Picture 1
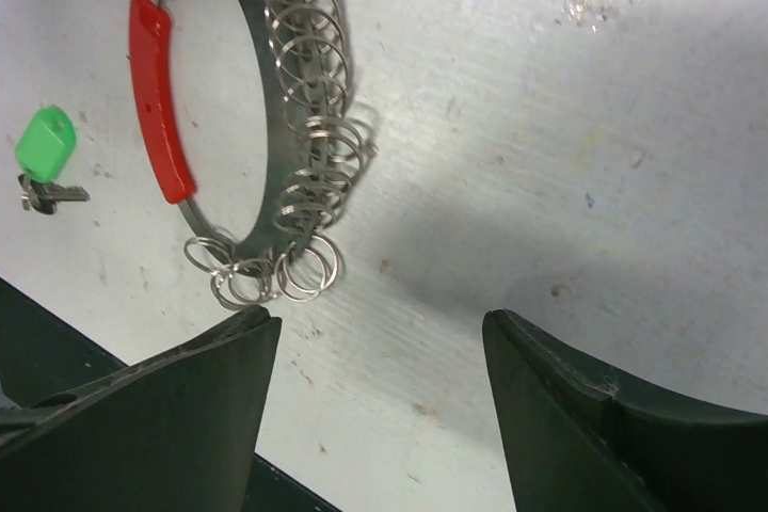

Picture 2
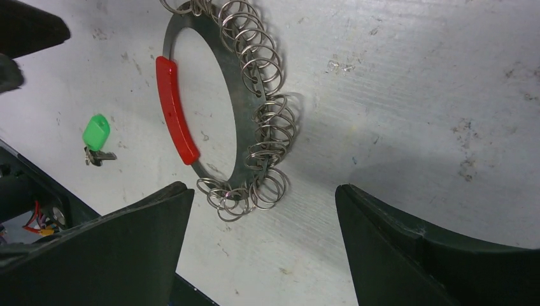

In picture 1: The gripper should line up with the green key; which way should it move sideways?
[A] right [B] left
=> [B]
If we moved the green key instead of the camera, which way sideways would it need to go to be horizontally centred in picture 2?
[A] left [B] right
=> [B]
